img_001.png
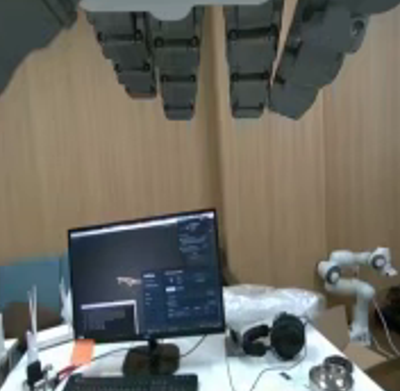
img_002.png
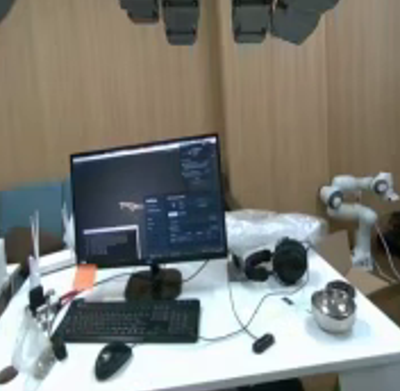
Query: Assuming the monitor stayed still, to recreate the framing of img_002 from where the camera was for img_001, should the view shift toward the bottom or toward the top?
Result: toward the bottom
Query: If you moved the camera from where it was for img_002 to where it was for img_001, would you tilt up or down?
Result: up
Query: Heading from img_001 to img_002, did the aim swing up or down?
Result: down
